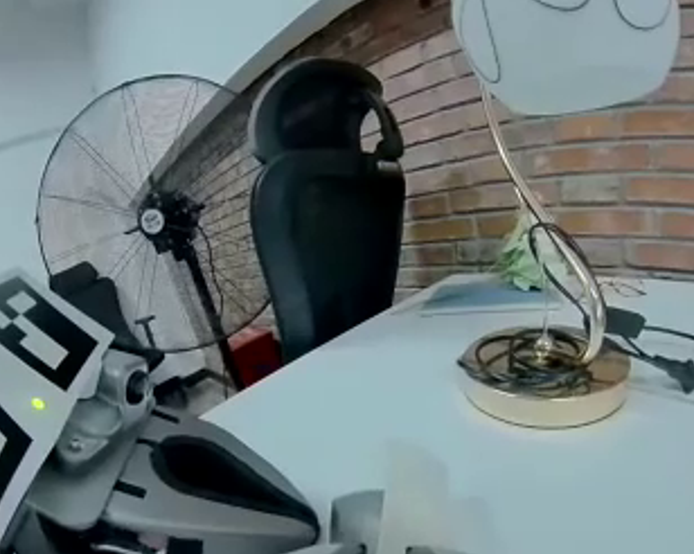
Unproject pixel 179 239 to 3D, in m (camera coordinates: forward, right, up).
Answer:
(0.994, -0.480, 0.122)

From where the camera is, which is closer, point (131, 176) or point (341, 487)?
point (341, 487)

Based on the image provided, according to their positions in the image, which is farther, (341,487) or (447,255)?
(447,255)

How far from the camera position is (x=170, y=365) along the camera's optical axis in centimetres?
248.7

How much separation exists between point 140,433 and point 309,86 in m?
0.517

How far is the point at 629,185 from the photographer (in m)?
0.518

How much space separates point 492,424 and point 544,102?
0.230 metres

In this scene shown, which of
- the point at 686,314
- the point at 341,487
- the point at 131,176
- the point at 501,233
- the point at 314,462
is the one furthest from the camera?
the point at 131,176

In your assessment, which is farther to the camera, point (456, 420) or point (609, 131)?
point (609, 131)

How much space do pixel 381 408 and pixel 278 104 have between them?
0.444m

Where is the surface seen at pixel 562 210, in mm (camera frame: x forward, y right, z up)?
(617, 409, 151)

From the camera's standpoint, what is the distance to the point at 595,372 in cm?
21.9

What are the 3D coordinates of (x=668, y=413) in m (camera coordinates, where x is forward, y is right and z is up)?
(0.183, 0.245, -0.088)

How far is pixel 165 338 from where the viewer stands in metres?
2.459

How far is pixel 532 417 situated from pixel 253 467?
197mm

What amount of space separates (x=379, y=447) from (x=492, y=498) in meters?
0.100

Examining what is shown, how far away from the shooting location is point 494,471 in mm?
185

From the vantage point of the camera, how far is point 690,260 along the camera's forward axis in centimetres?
45.4

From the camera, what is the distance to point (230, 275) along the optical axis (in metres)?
1.678

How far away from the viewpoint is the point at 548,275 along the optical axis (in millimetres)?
272

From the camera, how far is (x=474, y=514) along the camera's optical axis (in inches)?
6.15

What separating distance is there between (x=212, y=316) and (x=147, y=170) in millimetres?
1160

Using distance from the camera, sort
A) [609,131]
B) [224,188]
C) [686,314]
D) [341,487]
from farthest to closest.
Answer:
[224,188] → [609,131] → [686,314] → [341,487]
